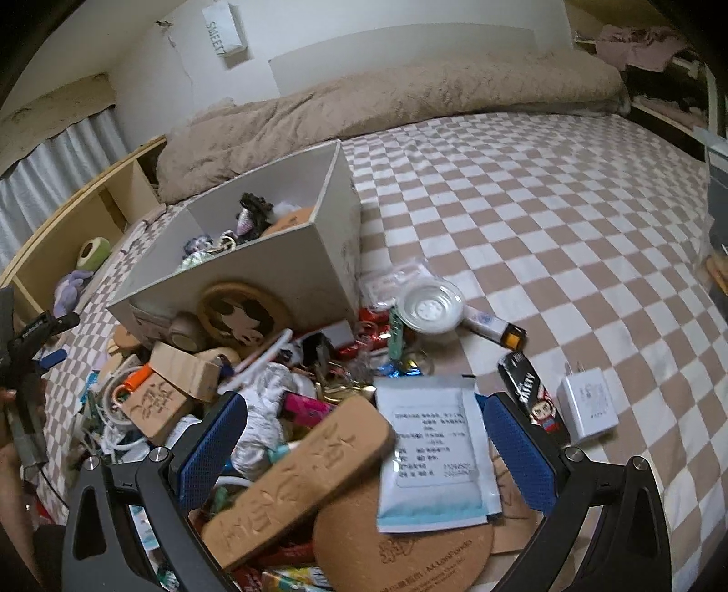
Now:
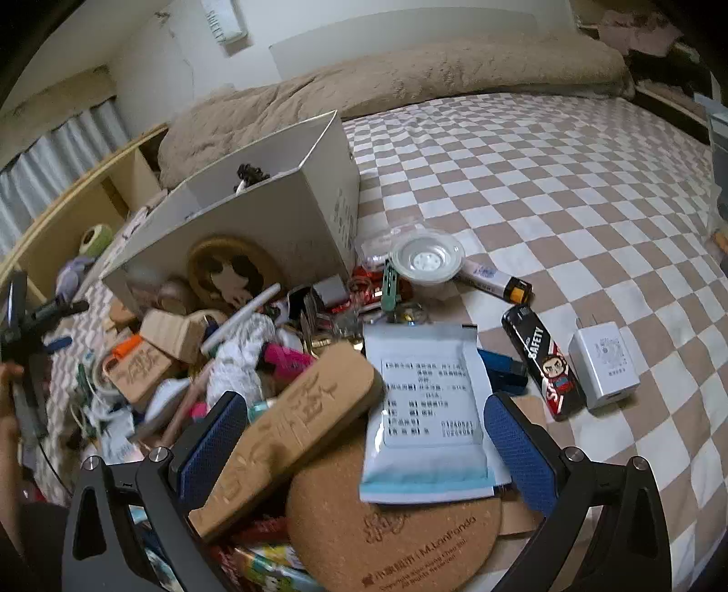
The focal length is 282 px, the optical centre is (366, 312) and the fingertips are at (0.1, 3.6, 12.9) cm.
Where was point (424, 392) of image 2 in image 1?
[429, 439]
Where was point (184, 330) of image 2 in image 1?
[199, 371]
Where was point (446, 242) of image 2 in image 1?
[447, 290]
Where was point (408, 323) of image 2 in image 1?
[413, 369]
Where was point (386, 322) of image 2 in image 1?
[392, 369]
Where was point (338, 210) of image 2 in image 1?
[345, 255]
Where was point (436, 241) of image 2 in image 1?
[439, 289]
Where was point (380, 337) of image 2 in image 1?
[390, 390]
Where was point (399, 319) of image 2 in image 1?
[404, 365]
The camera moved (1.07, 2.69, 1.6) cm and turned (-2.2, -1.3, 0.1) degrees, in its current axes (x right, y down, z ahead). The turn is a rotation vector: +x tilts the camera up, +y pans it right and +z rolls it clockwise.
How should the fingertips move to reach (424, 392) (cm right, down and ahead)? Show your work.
Same point in image 1: (429, 439)
Lens distortion: too large to triangulate
Depth by eye ≈ 12.6 cm
Right of the camera ≈ 2.7 cm
Down from the camera ≈ 3.7 cm
From the fingertips = (right, down, depth) - fingertips = (2.7, 3.7, 12.6) - (0.1, 3.6, 12.9) = (2.6, 0.1, -0.3) cm
Between the fingers? maybe
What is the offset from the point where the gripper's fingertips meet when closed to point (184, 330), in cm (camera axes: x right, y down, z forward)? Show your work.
Same point in image 1: (199, 371)
Lens distortion: too large to triangulate
Depth by eye ≈ 18.5 cm
Right of the camera ≈ -14.2 cm
Down from the camera ≈ 1.4 cm
From the fingertips = (right, down, depth) - fingertips = (-14.2, 1.4, 18.5) - (0.1, 3.6, 12.9) = (-14.3, -2.2, 5.6) cm
Between the fingers? no
